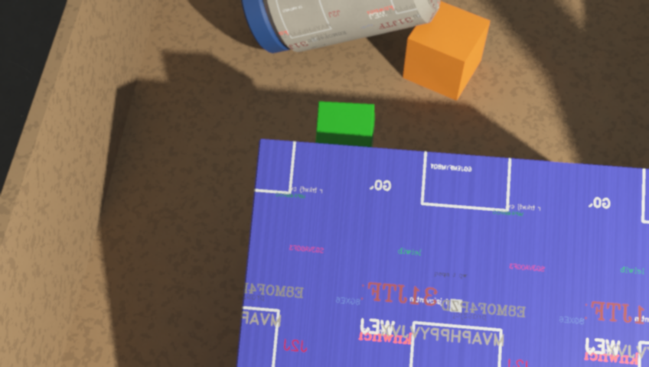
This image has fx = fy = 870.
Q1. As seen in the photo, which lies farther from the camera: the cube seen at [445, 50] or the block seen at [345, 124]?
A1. the cube

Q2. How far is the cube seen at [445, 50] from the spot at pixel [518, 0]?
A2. 4.4 in

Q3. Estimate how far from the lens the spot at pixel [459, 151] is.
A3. 22.0 in

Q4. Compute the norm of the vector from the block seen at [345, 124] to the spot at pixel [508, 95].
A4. 7.1 in

